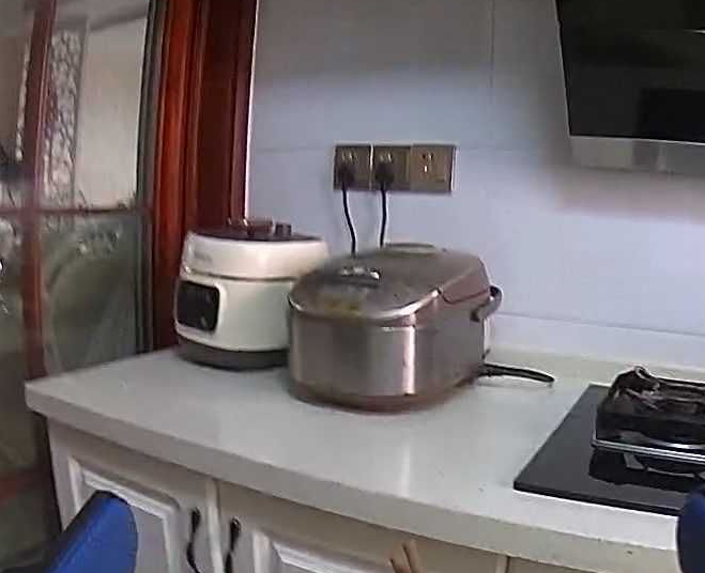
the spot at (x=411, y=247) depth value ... 41.8 in
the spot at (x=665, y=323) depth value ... 41.0 in
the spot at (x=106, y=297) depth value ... 53.1 in
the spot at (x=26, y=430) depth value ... 45.8 in
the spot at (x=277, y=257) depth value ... 43.5 in
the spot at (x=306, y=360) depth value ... 37.2 in
